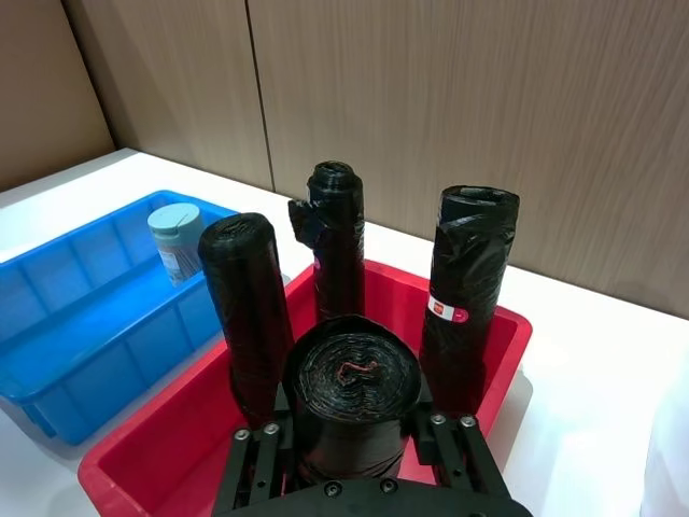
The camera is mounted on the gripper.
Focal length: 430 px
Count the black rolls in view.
There are four black rolls.

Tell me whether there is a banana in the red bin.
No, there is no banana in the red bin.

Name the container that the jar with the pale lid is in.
The blue bin.

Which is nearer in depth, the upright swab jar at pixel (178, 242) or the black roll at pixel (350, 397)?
The black roll is nearer.

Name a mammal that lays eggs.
The platypus is a mammal that lays eggs.

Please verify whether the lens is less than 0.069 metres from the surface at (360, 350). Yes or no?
No.

